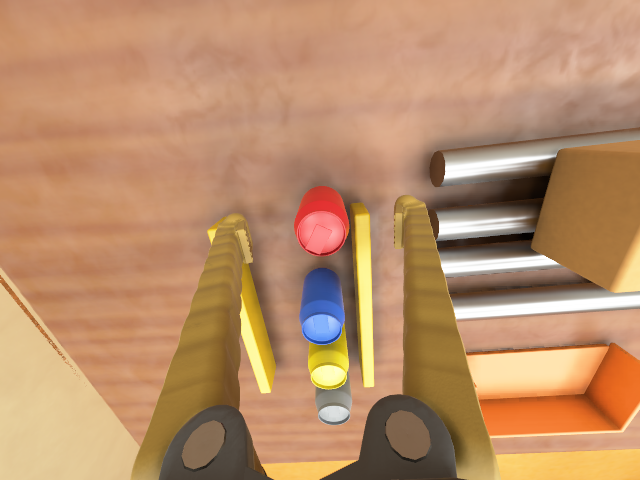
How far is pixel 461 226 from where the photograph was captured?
23.9 cm

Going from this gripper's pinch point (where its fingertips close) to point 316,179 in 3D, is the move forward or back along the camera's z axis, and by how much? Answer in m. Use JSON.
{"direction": "forward", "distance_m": 0.024}

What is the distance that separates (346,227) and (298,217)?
0.041 metres

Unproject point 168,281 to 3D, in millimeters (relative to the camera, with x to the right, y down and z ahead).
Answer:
(-206, 56, 315)

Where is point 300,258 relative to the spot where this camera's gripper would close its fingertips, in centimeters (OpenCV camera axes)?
(-2.6, 4.1, 6.4)

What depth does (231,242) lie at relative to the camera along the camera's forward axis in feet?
0.586

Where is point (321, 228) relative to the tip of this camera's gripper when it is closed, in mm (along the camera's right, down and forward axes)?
(0, 8, -47)

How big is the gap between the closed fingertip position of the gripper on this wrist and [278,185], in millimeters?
70

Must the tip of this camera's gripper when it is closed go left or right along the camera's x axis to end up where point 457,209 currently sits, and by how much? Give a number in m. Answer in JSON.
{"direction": "right", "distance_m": 0.145}

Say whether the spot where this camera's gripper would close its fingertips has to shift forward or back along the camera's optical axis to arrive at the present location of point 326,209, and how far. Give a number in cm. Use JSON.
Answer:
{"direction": "back", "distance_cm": 5.0}

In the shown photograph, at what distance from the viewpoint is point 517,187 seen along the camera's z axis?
10.12 inches

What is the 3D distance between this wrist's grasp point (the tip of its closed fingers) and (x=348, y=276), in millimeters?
106

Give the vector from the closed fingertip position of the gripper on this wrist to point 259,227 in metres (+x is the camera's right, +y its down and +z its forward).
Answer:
(-0.074, 0.002, 0.048)

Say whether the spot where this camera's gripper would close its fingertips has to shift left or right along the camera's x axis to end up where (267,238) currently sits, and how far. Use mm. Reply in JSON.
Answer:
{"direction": "left", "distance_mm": 66}

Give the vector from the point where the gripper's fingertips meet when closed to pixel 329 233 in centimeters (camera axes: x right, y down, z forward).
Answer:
(0.7, 1.2, -4.5)

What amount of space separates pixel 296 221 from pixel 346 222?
0.042 meters

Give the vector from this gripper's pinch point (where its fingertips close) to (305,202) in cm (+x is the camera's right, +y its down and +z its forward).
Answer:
(-1.4, -1.6, -3.0)

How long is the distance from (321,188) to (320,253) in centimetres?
7.5

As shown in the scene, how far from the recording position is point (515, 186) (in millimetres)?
257

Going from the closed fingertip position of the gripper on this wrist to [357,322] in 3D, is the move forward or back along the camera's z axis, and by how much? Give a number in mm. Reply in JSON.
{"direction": "forward", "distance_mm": 89}
